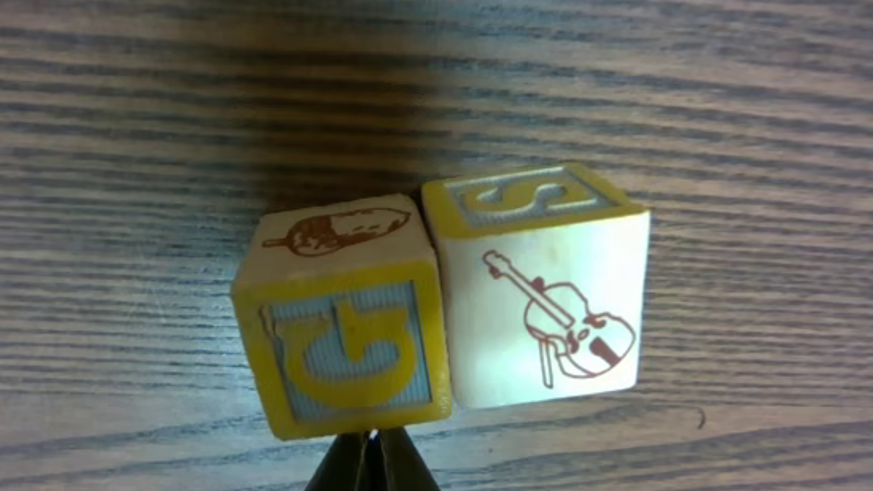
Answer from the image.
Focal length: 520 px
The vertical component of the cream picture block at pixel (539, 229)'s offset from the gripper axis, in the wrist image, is 1.8 in up.
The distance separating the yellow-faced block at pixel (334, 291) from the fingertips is 1.5 in.
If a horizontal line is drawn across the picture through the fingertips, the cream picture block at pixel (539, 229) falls above it.
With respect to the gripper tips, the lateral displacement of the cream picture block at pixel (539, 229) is 0.9 in to the right.
